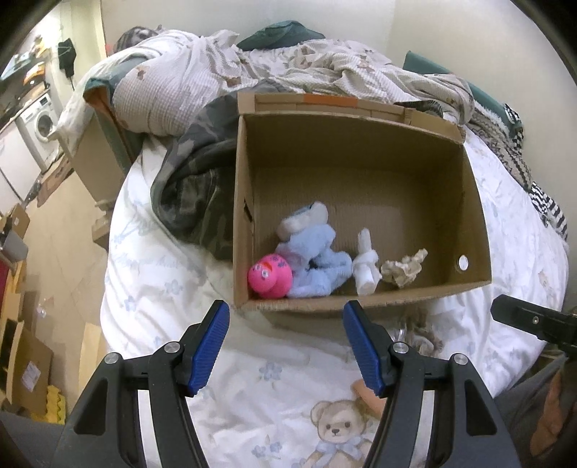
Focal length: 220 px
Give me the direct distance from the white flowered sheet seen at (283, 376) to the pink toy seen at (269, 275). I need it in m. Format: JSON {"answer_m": 0.107}
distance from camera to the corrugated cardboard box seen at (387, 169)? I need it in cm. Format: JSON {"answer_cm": 29.1}
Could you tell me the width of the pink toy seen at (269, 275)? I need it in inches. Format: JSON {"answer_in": 1.6}
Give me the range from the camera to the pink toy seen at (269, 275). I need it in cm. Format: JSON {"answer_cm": 20.6}
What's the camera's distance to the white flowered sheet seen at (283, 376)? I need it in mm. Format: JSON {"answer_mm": 200}
